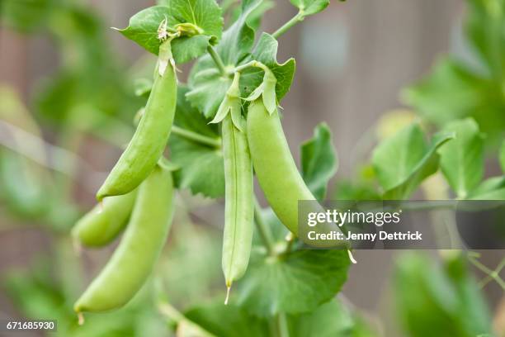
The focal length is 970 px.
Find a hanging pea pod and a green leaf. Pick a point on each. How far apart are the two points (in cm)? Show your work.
Hanging pea pod: at (235, 187), depth ~ 34.0 cm
Green leaf: at (292, 281), depth ~ 41.2 cm
Difference in the image plane ~ 4.7 cm
Depth difference = 41.2 - 34.0 = 7.2 cm
Total distance = sqrt(difference in the image plane**2 + depth difference**2) = sqrt(4.7**2 + 7.2**2) = 8.6 cm
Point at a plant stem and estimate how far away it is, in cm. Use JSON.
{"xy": [263, 228], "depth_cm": 40.7}
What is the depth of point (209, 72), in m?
0.376
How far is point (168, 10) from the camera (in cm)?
35.8
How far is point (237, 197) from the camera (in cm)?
33.8
